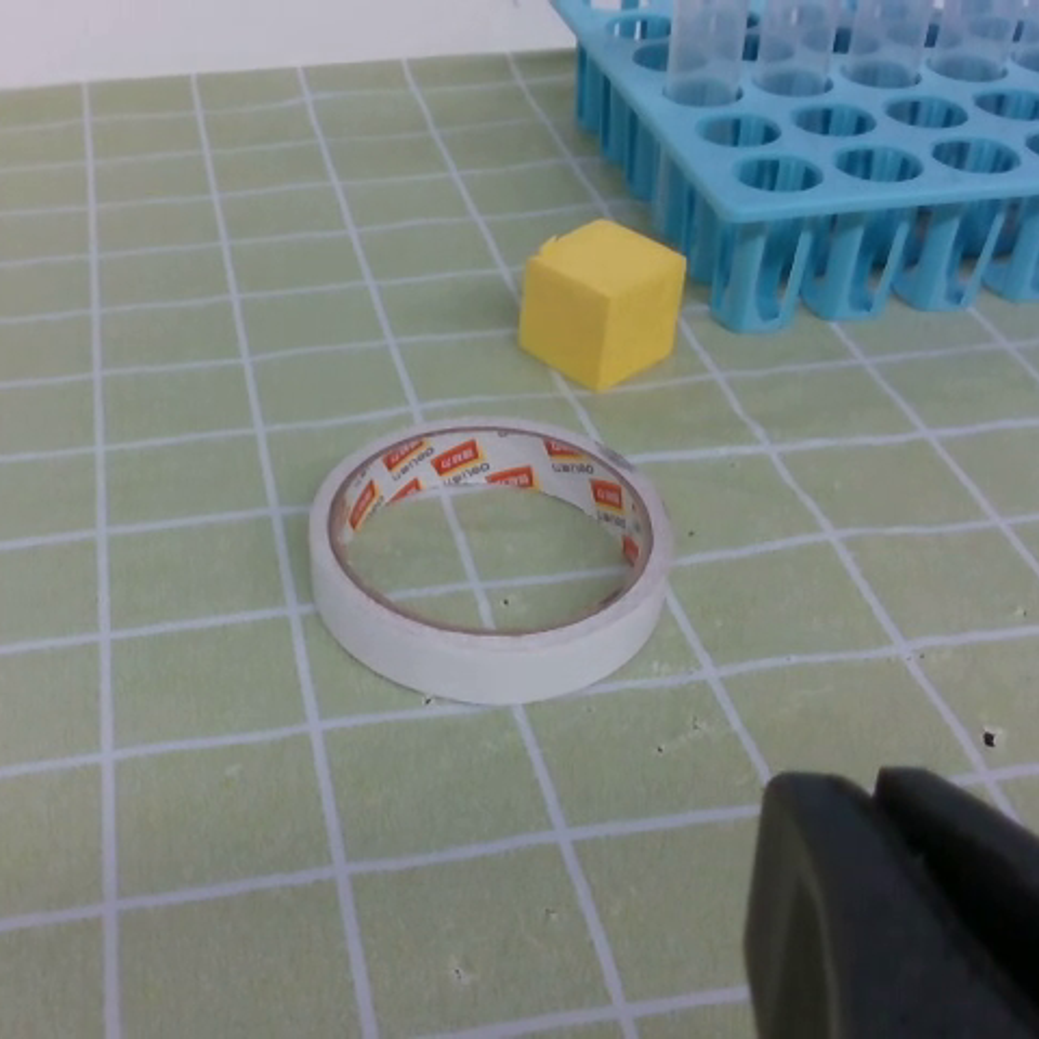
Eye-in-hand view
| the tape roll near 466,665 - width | 9 cm. |
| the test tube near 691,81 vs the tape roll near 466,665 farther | The test tube. |
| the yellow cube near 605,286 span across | 6 cm. |
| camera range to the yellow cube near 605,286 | 39 cm. |
